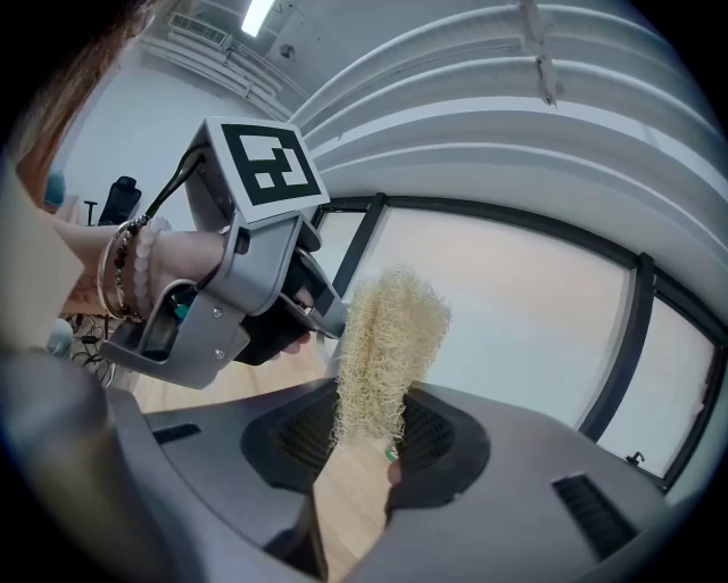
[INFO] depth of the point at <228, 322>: 7.8 cm.
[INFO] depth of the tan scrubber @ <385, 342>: 9.5 cm.
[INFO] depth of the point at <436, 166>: 71.3 cm.
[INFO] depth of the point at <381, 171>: 96.1 cm.
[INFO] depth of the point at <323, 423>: 8.1 cm.
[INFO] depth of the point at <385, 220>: 127.7 cm.
